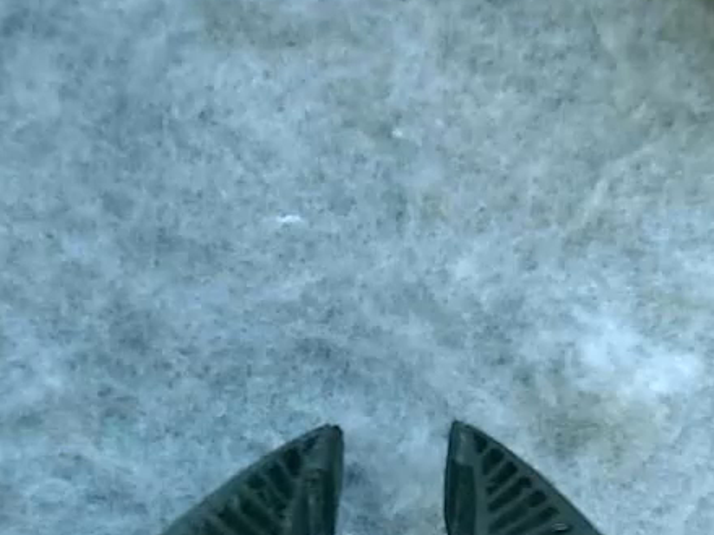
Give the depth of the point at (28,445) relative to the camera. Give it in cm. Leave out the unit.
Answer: 14.0
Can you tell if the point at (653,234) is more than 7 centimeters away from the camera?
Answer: Yes.
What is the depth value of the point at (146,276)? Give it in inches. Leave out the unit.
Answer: 5.7
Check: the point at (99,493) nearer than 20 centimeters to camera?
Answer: Yes.
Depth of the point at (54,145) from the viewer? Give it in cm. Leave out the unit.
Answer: 15.2
